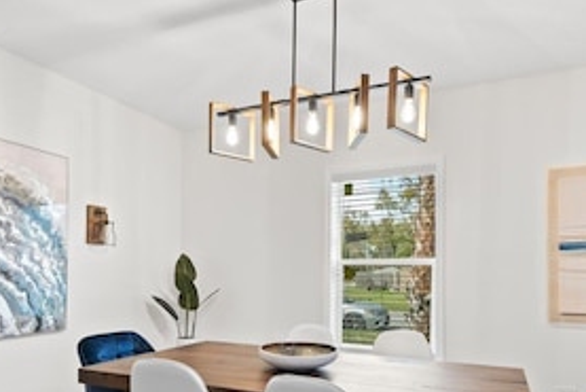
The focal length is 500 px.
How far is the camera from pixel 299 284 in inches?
159

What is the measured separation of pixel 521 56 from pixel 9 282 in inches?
135

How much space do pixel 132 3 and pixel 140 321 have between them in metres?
2.48

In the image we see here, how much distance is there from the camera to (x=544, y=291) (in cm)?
314

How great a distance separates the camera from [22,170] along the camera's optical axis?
10.7ft

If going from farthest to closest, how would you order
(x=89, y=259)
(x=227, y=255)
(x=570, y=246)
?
(x=227, y=255), (x=89, y=259), (x=570, y=246)

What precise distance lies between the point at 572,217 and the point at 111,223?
129 inches

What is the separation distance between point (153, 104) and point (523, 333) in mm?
3232

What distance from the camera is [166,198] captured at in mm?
4518

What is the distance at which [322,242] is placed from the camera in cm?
400

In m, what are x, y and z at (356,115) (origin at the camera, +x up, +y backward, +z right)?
(0.29, -2.03, 0.26)

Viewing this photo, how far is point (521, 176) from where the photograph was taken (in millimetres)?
3334

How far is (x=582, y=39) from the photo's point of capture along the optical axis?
292 cm

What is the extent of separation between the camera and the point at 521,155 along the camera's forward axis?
3358 mm

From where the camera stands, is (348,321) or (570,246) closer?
(570,246)

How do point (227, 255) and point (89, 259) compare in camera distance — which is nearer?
point (89, 259)

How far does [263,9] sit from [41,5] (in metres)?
1.12

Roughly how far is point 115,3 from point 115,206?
1710 mm

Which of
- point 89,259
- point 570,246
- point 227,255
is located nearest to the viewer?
point 570,246

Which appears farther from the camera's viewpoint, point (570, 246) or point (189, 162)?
point (189, 162)

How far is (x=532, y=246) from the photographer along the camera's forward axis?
3.22 meters

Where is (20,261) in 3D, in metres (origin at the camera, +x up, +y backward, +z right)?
(-0.44, -3.15, -1.70)

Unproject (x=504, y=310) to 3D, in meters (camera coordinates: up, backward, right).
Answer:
(-0.80, -3.23, 1.44)
